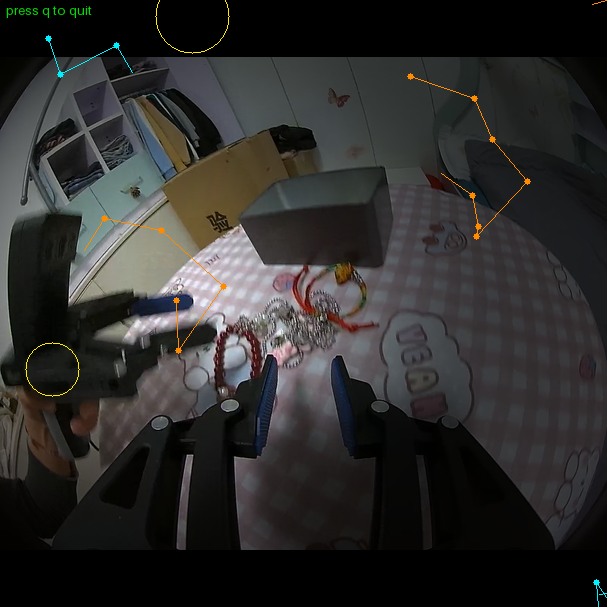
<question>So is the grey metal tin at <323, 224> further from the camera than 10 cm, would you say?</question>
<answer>yes</answer>
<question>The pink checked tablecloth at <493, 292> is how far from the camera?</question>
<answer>approximately 14.5 cm</answer>
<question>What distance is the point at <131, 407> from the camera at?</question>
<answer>approximately 18.8 cm</answer>
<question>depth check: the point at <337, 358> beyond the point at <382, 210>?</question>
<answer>no</answer>
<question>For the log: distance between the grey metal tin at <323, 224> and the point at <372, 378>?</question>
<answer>approximately 13.0 cm</answer>
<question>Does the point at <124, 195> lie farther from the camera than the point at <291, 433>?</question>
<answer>yes</answer>
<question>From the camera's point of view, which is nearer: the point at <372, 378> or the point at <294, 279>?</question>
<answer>the point at <372, 378></answer>
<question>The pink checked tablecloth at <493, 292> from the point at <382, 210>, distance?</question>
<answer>approximately 12.3 cm</answer>
